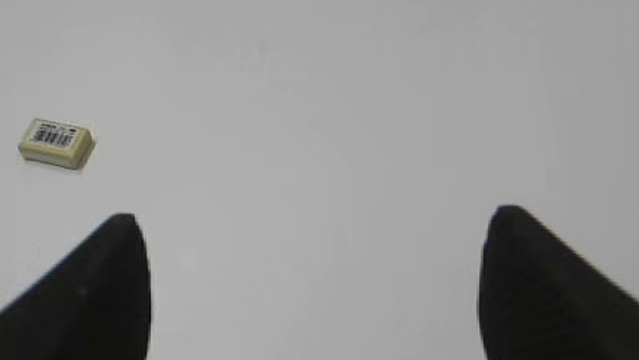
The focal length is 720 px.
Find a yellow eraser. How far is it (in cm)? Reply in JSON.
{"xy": [49, 142], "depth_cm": 38.8}
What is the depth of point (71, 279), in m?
0.09
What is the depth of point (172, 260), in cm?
35.9
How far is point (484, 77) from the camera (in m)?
0.43
